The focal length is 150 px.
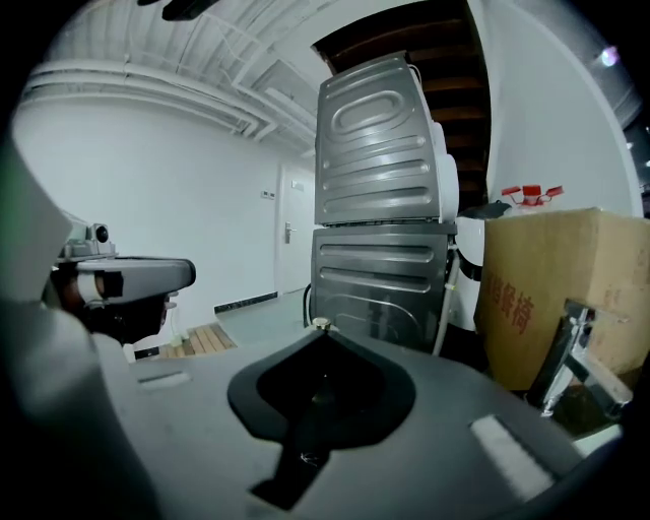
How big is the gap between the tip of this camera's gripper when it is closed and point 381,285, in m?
0.42

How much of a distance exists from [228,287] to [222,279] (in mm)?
117

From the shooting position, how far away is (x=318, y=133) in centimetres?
59.1

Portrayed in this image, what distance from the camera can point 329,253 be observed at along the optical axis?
0.60 metres

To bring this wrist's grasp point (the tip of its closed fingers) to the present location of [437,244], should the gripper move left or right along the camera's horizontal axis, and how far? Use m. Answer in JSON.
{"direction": "right", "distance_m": 0.318}

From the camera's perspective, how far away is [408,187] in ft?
1.35

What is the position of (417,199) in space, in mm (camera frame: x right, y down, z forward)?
(268, -170, 401)

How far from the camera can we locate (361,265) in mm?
522

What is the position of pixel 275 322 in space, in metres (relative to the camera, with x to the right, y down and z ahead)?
(-0.552, 0.702, 1.516)

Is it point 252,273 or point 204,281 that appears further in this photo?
point 252,273

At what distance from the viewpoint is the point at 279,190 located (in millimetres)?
2047

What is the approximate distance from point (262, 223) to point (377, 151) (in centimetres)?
177.4

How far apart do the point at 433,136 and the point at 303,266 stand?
7.848 ft

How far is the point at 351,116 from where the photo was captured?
1.600 feet

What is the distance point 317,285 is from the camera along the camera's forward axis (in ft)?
2.11

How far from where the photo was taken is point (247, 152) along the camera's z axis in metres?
1.58

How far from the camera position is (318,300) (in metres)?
0.64

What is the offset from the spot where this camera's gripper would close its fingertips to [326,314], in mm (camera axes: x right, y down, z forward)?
(3, 189, 514)

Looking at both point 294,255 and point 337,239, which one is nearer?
point 337,239

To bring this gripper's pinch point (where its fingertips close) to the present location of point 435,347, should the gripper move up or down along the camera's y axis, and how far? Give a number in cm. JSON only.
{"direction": "down", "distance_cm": 23.6}

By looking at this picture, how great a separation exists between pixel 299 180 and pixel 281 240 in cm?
102.9

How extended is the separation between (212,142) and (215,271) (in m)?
1.45

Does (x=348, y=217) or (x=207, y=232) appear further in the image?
(x=207, y=232)

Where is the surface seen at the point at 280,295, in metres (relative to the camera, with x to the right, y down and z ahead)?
(-0.705, 0.579, 2.225)

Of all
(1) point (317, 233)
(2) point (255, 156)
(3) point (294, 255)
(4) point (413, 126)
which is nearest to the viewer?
(4) point (413, 126)

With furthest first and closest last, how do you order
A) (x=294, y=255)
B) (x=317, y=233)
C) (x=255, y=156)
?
(x=294, y=255), (x=255, y=156), (x=317, y=233)

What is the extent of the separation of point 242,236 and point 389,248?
5.723 ft
